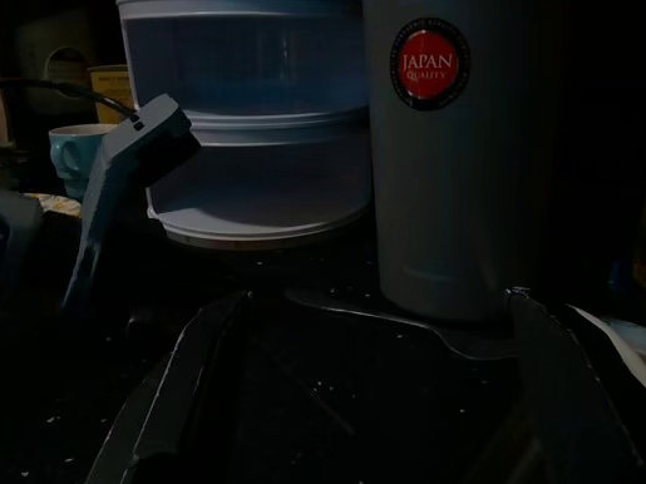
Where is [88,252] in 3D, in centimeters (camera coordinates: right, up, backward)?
(-12.4, -0.5, -26.9)

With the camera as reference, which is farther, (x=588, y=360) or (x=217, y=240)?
(x=217, y=240)

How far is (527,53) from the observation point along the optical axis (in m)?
0.250

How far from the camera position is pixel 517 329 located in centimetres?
10.8

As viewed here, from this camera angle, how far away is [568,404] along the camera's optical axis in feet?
0.266

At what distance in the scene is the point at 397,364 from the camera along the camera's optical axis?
0.931ft

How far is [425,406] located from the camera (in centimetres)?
25.3

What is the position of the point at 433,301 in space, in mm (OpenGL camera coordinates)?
(69, -37, -312)

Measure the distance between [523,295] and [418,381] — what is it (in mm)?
177

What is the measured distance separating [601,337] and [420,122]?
0.685 feet

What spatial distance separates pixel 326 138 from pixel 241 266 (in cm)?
12.6

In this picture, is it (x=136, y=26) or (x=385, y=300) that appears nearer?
(x=385, y=300)

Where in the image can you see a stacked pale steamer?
(252, 99)

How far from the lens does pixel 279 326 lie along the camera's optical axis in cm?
32.2

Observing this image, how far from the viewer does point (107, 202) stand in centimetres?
26.2

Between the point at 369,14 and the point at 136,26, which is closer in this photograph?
the point at 369,14

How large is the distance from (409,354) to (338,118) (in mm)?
212

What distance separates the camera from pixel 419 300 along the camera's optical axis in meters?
0.318
